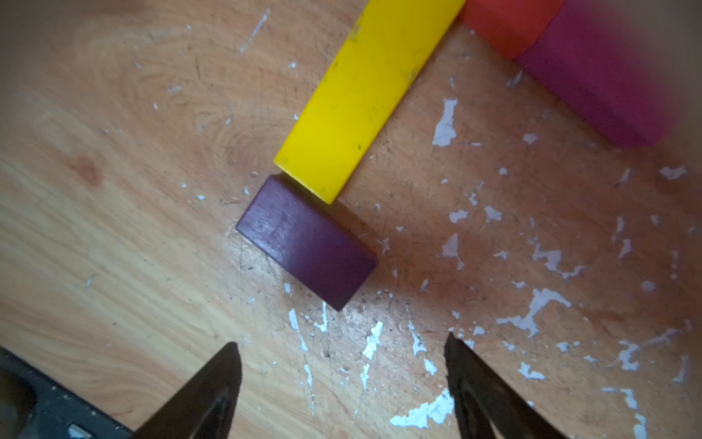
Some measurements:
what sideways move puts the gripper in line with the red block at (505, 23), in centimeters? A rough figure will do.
6 cm right
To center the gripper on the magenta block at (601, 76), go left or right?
Right
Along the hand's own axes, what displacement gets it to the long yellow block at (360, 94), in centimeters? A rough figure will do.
1 cm right / 8 cm up / 5 cm forward
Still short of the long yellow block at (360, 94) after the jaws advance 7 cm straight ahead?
No
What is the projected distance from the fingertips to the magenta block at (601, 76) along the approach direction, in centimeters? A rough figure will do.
4 cm
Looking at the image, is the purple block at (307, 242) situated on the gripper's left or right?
Left
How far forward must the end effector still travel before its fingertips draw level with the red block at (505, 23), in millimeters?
51 mm
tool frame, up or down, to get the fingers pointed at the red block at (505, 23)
Up
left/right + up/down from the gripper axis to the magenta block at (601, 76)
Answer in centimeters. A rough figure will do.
10 cm right / 9 cm up
